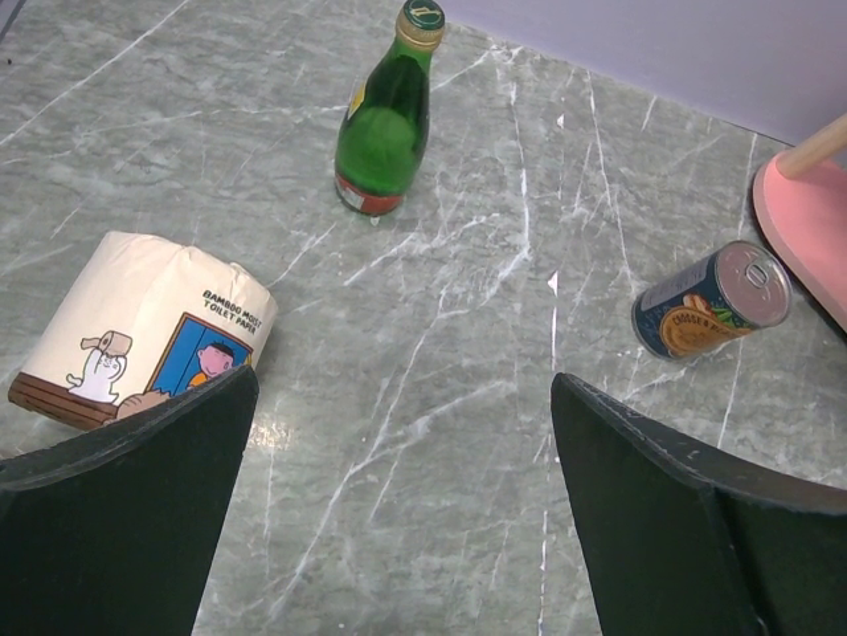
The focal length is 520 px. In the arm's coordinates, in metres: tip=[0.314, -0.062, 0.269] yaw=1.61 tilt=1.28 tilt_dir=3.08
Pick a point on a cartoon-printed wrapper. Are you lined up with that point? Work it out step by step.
Cartoon-printed wrapper: pixel (156, 317)
Where the gripper would land if lowered straight down: (309, 470)
Gap right in the picture ≈ -0.099 m
Gap up in the picture ≈ 0.065 m
Picture right, in the arm's axes = (cos(yaw), sin(yaw)) = (cos(1.61), sin(1.61)) = (-0.039, 0.999)
Picture up, in the arm's axes = (-sin(yaw), cos(yaw)) = (-0.999, -0.039)
Move = gap right × picture right + gap up × picture up = -0.099 × (-0.039, 0.999) + 0.065 × (-0.999, -0.039) = (-0.061, -0.101) m
New position = tip + move = (0.314, -0.062) + (-0.061, -0.101) = (0.253, -0.163) m
Distance to move = √((-0.061)² + (-0.101)²) = 0.118 m
Lined up (within 0.02 m)? 0.118 ≥ 0.02, so no
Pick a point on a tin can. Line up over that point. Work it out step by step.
Tin can: pixel (733, 292)
Where the gripper would land if lowered straight down: (309, 470)
Gap right in the picture ≈ 0.303 m
Gap up in the picture ≈ 0.135 m
Picture right, in the arm's axes = (cos(yaw), sin(yaw)) = (cos(1.61), sin(1.61)) = (-0.039, 0.999)
Picture up, in the arm's axes = (-sin(yaw), cos(yaw)) = (-0.999, -0.039)
Move = gap right × picture right + gap up × picture up = 0.303 × (-0.039, 0.999) + 0.135 × (-0.999, -0.039) = (-0.147, 0.297) m
New position = tip + move = (0.314, -0.062) + (-0.147, 0.297) = (0.167, 0.235) m
Distance to move = √((-0.147)² + 0.297²) = 0.331 m
Lined up already (within 0.02 m)? 0.331 ≥ 0.02, so no
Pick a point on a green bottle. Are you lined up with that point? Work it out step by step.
Green bottle: pixel (384, 133)
Where the gripper would land if lowered straight down: (309, 470)
Gap right in the picture ≈ 0.021 m
Gap up in the picture ≈ 0.219 m
Picture right, in the arm's axes = (cos(yaw), sin(yaw)) = (cos(1.61), sin(1.61)) = (-0.039, 0.999)
Picture up, in the arm's axes = (-sin(yaw), cos(yaw)) = (-0.999, -0.039)
Move = gap right × picture right + gap up × picture up = 0.021 × (-0.039, 0.999) + 0.219 × (-0.999, -0.039) = (-0.220, 0.012) m
New position = tip + move = (0.314, -0.062) + (-0.220, 0.012) = (0.094, -0.050) m
Distance to move = √((-0.220)² + 0.012²) = 0.220 m
Lined up (within 0.02 m)? 0.220 ≥ 0.02, so no
